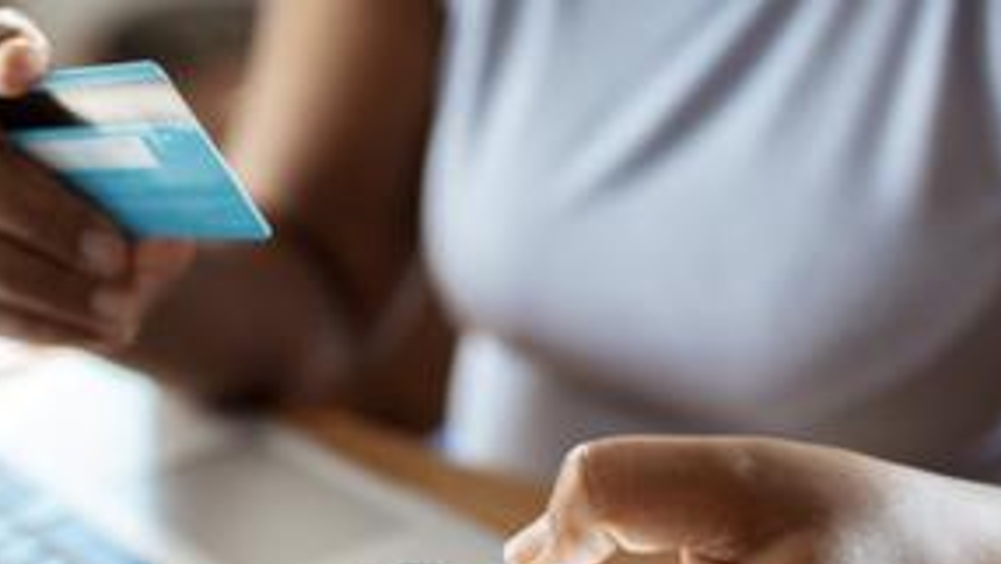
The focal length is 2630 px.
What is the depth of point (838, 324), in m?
0.864
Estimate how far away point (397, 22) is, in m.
0.960
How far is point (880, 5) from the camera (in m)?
0.836
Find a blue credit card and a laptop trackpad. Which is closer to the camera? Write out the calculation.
Blue credit card: pixel (131, 152), depth ≈ 69.1 cm
Laptop trackpad: pixel (260, 513), depth ≈ 80.7 cm
Compare the depths: 69.1 < 80.7
Closer to the camera: blue credit card
